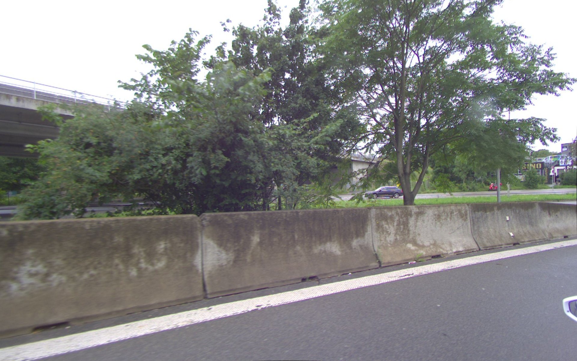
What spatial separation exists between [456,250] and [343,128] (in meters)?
3.84

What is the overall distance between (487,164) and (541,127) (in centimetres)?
319

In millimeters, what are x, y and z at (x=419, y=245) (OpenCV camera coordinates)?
(2530, 1188, 5798)

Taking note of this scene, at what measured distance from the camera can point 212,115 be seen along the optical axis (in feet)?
18.4

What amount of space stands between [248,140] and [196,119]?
1.11 m

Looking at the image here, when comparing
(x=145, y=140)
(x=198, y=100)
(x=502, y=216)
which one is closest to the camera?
(x=198, y=100)

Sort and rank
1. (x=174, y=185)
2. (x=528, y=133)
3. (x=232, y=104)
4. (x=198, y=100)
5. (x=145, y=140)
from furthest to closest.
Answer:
1. (x=528, y=133)
2. (x=174, y=185)
3. (x=145, y=140)
4. (x=232, y=104)
5. (x=198, y=100)

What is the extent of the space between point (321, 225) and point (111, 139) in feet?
13.3

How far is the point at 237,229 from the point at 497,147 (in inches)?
341

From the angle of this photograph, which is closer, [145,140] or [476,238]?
[145,140]

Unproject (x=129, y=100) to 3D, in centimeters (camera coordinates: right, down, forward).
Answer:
(-356, -174, 653)

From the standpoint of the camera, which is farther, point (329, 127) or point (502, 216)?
point (502, 216)

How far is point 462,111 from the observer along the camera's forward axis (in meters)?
9.59

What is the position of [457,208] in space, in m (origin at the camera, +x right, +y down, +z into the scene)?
(3.74, 0.56, 6.61)

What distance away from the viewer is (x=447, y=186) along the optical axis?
1382 centimetres

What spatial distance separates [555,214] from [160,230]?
10.5m

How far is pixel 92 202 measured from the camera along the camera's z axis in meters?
5.68

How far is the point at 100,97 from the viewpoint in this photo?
6315 millimetres

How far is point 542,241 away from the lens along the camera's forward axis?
754 cm

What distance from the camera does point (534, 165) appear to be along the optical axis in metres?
52.8

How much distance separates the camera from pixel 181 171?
18.7 feet

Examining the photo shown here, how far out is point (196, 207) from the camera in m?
7.16

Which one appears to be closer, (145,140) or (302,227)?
(302,227)
